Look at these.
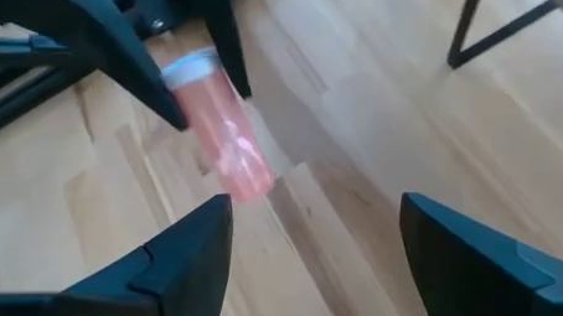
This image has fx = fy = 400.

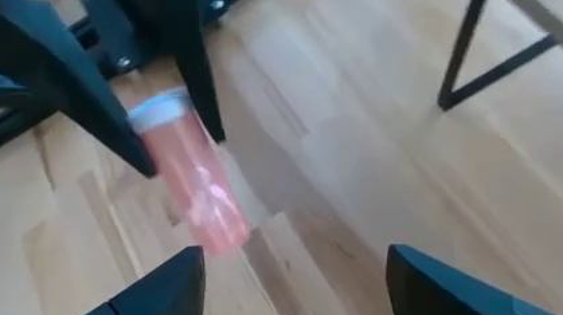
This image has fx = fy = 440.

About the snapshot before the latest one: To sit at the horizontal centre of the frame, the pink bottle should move right.
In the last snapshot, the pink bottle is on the left.
